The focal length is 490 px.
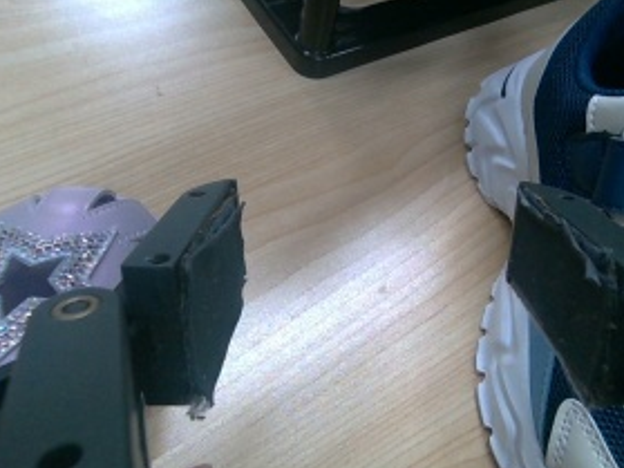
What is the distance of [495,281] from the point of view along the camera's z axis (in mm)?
204

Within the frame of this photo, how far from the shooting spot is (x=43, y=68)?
22.9 centimetres

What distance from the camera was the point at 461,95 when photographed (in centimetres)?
25.6

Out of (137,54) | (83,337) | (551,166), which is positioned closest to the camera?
(83,337)

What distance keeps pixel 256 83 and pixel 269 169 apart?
51mm

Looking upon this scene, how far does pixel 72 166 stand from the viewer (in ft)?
0.68

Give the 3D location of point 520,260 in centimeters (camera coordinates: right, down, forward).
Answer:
(4.6, 0.6, 10.3)

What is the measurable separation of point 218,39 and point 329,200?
0.359 ft

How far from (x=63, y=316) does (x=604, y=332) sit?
8.2 centimetres

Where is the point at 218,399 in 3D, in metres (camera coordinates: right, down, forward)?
(-0.032, 0.057, 0.170)

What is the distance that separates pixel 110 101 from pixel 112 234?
0.331 ft

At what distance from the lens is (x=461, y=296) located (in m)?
0.20

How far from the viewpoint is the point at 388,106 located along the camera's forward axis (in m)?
0.24

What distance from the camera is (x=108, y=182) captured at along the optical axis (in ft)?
0.67

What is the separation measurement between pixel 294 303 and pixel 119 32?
0.17 metres

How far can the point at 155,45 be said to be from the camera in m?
0.24

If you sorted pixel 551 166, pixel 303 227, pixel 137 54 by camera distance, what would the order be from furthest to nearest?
pixel 137 54
pixel 303 227
pixel 551 166

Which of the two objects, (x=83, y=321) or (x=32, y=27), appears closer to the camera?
(x=83, y=321)

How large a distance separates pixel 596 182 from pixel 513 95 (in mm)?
82

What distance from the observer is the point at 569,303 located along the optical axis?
84 millimetres

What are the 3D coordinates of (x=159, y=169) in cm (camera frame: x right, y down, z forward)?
(-6.4, -2.8, 21.1)

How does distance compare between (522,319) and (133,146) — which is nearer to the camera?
(522,319)

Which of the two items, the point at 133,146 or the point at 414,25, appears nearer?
the point at 133,146
